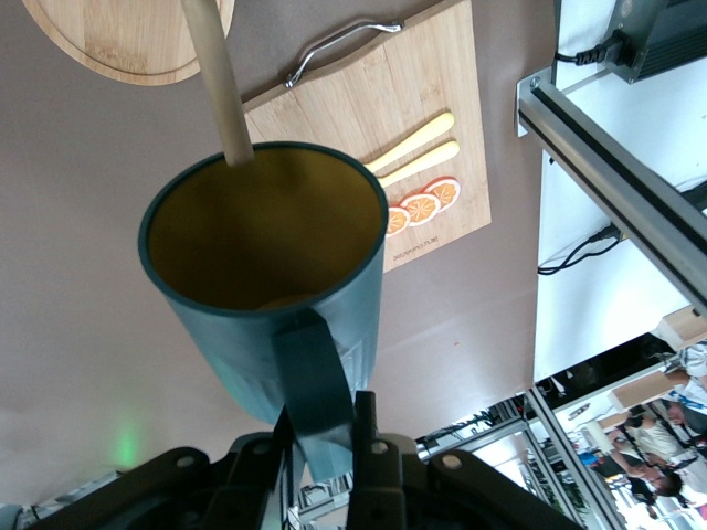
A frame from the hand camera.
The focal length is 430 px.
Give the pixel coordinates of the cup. (265,254)
